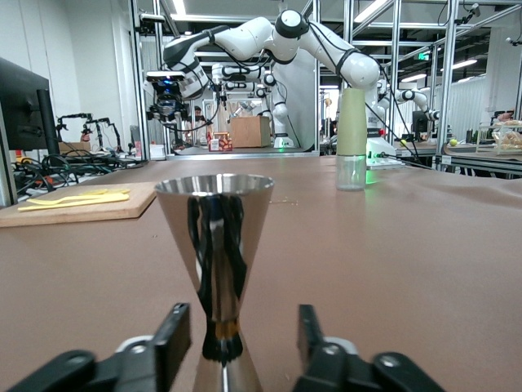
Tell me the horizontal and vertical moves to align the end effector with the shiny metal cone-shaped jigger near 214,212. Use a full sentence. In the wrist camera view, aligning the jaws with the shiny metal cone-shaped jigger near 214,212 takes a move of 0.7 cm left and 6.2 cm up.
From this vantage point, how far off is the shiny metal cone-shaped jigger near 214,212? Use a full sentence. The distance between the camera and the shiny metal cone-shaped jigger near 214,212 comes out to 11.0 cm.
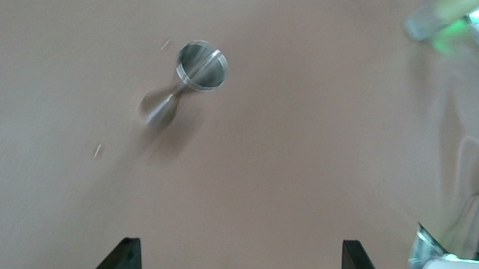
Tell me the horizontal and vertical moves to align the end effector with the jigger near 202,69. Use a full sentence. In the wrist camera view, aligning the jaws with the jigger near 202,69 takes a move of 4.8 cm left and 9.3 cm up.
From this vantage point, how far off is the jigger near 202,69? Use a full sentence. The distance between the camera and the jigger near 202,69 comes out to 31.6 cm.
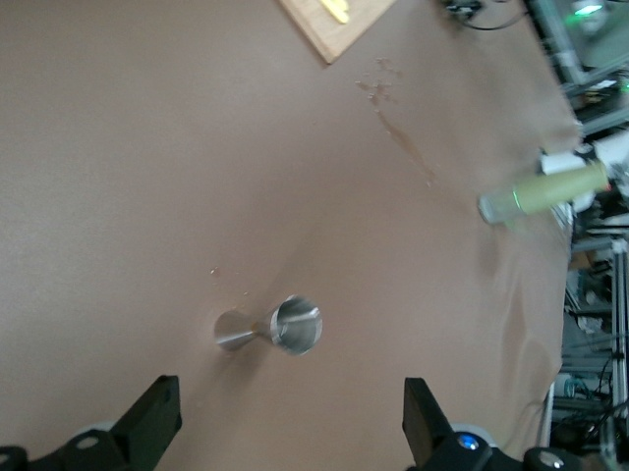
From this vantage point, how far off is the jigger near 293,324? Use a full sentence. The distance between the camera and the jigger near 293,324 comes out to 32.7 cm.
